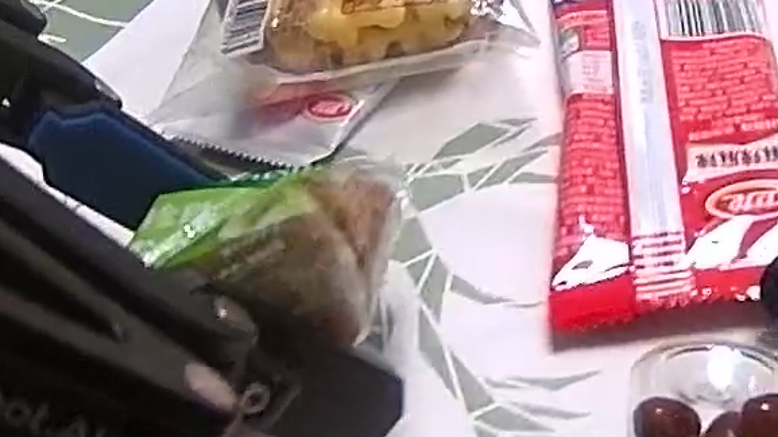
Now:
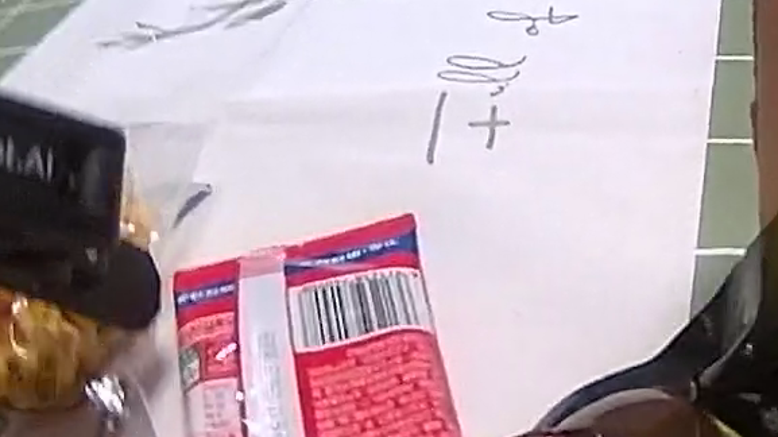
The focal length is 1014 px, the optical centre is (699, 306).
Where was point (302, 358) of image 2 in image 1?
[666, 43]
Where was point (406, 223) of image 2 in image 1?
out of view
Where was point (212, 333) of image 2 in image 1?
[589, 21]
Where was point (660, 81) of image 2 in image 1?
out of view
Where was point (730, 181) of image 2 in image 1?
out of view
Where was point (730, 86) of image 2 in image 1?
out of view
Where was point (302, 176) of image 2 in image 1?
out of view
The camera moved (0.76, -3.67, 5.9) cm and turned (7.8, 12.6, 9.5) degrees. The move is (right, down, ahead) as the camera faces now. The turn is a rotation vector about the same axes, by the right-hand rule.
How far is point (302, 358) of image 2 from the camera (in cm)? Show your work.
Match in image 1: (666, 43)
Lens distortion: too large to triangulate
Depth by eye: about 19.4 cm
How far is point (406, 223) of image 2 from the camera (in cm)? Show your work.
Match in image 1: out of view, so can't triangulate
Depth by eye: about 23.7 cm
